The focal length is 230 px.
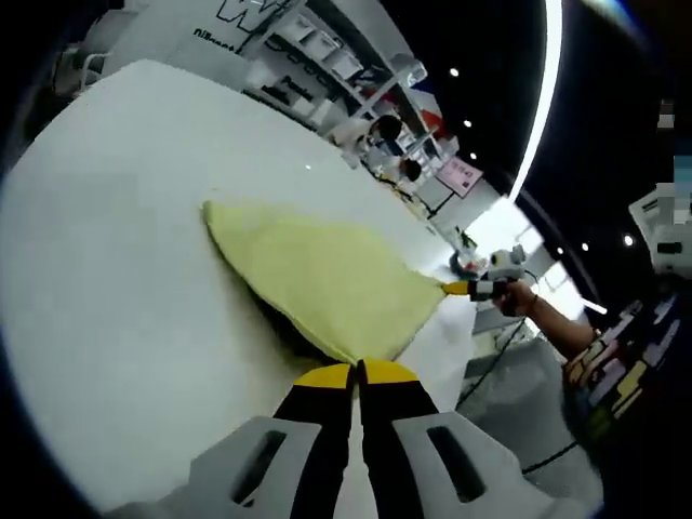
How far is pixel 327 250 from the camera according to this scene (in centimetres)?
28.2

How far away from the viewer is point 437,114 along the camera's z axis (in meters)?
3.774

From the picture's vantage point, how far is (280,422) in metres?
0.056

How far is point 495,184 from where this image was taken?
15.957ft

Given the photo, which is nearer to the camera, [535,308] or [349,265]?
[349,265]

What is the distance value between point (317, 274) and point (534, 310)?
1.441 ft

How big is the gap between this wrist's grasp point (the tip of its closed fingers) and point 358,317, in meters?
0.105

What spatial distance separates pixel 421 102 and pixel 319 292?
451.9 centimetres

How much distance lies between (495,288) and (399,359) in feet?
0.832

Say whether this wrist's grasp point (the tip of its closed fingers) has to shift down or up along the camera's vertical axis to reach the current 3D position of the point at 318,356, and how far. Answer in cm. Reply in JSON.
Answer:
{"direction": "down", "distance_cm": 2.8}

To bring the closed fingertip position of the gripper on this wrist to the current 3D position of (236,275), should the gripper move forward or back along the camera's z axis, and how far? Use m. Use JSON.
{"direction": "forward", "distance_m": 0.049}

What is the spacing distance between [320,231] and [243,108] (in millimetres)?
606

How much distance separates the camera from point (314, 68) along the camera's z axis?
2006 millimetres

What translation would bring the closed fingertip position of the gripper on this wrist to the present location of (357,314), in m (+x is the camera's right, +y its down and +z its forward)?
(0.009, 0.005, 0.108)

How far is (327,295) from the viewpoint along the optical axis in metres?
0.222

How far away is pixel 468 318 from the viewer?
62.3cm

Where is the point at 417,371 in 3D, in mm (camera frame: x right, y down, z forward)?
(83, 138, 252)

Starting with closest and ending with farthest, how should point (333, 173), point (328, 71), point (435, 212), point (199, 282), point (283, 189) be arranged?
point (199, 282), point (283, 189), point (333, 173), point (328, 71), point (435, 212)

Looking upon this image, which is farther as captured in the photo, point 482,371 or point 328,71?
point 328,71

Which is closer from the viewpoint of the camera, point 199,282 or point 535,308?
point 199,282

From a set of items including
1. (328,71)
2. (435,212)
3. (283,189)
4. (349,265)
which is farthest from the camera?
(435,212)

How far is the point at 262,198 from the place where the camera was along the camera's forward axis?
0.926 feet

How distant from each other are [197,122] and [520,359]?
28.98 inches

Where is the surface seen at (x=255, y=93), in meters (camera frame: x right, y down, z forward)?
(-0.826, -1.441, 1.476)

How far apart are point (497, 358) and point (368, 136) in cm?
178.5

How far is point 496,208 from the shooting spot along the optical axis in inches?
192.94

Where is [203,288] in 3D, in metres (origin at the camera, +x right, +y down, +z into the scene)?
(-0.107, 0.021, 0.142)
